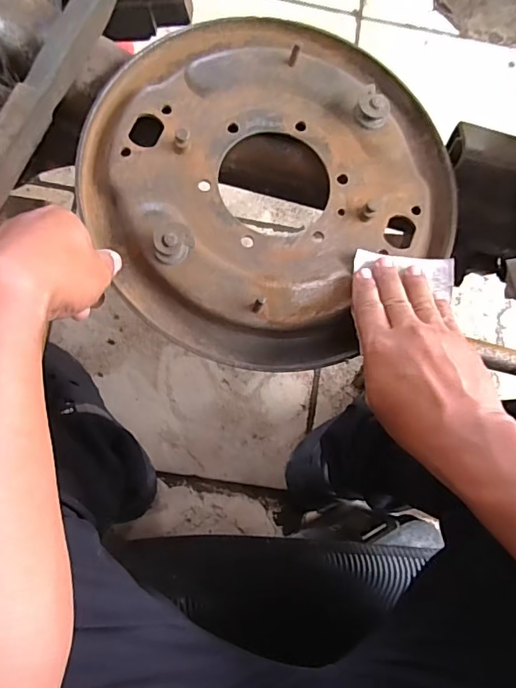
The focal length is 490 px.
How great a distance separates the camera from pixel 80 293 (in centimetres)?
29.1

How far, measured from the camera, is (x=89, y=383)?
68.8cm

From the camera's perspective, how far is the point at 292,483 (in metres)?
0.67

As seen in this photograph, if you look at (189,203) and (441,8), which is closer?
(189,203)

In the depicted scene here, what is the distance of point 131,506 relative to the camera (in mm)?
566

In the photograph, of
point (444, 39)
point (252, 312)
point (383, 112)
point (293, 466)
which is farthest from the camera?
point (444, 39)

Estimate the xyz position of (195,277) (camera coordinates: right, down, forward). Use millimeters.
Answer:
(-48, -50, 377)

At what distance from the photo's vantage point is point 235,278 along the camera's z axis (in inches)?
15.05

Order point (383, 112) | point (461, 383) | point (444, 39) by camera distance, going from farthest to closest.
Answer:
point (444, 39) > point (383, 112) > point (461, 383)

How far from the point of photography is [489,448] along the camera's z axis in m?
0.29

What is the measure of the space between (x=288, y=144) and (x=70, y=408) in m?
0.40

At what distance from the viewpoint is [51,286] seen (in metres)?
0.26

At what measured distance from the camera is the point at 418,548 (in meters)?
0.50

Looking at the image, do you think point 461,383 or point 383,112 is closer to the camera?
point 461,383

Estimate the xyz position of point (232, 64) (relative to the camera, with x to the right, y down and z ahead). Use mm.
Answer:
(-21, -229, 423)

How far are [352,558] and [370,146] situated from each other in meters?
0.38

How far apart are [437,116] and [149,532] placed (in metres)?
0.77

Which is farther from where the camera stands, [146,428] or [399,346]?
[146,428]

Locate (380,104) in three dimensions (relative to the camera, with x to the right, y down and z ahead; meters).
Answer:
(0.099, -0.193, 0.419)

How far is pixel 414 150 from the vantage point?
0.45m

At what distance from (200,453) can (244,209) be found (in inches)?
15.06

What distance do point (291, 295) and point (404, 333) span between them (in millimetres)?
95

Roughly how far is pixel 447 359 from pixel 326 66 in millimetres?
282
